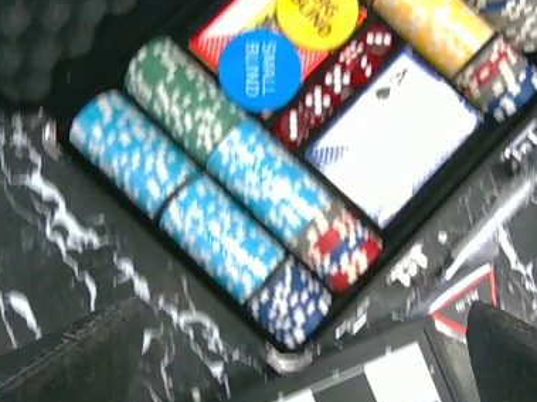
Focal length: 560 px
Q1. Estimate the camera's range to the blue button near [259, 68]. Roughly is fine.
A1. 33 centimetres

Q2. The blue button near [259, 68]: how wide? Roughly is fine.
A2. 5 centimetres

